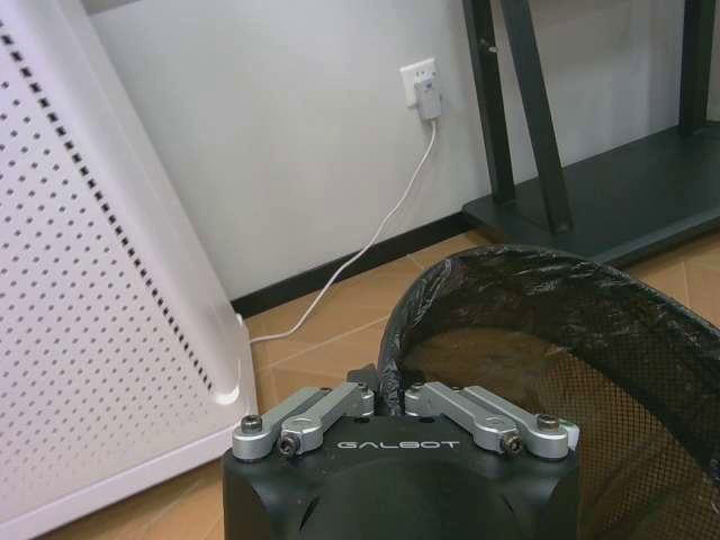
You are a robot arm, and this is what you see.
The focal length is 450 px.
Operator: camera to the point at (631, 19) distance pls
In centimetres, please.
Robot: 107.2 cm.
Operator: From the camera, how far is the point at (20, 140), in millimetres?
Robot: 427 mm.
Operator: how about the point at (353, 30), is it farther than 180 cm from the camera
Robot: No.
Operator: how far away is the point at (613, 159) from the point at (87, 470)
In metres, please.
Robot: 1.241 m.
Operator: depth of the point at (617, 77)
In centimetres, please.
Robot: 112.1 cm.
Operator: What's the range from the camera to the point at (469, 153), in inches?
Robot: 43.1 in.
